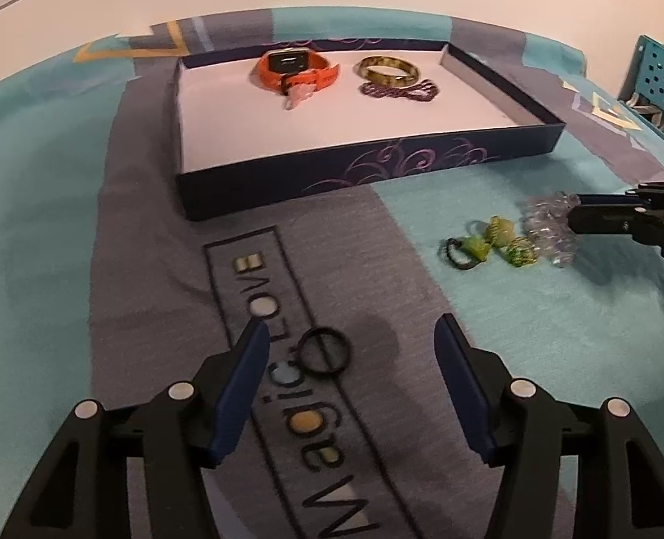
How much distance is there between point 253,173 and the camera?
165 mm

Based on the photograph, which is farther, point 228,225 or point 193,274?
point 228,225

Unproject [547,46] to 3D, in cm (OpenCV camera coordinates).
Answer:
(39.0, -39.5, 43.7)

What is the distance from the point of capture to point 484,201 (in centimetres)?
20.2

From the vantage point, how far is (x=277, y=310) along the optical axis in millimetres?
149

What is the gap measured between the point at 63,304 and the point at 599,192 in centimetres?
38.3

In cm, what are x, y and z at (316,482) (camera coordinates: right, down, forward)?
(-0.7, 7.7, 10.8)

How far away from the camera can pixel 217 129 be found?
0.733ft

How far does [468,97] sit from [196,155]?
260 mm

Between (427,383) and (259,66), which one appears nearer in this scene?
(427,383)

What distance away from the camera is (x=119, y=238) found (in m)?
0.16

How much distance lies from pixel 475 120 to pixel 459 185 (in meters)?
0.10

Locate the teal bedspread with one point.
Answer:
[10,232]

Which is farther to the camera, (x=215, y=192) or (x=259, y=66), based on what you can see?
(x=259, y=66)

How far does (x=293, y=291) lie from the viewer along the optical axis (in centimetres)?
15.6

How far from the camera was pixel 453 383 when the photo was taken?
0.10m

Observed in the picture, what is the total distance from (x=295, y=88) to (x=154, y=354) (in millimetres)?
222

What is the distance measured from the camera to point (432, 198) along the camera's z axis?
199mm
